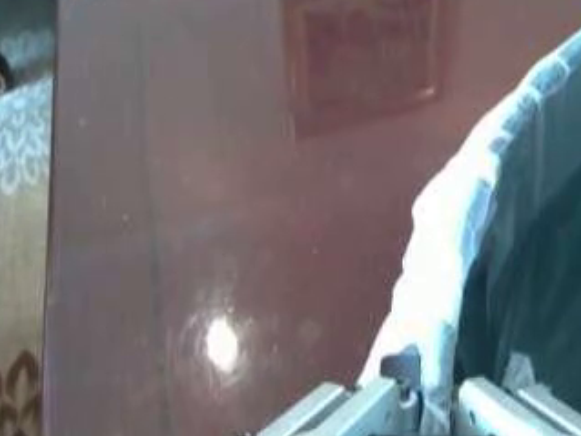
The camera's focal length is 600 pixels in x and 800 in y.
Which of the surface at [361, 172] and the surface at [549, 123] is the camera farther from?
surface at [361, 172]
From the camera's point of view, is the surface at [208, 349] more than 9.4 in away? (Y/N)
Y
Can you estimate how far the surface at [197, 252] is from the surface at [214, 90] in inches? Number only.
7.7
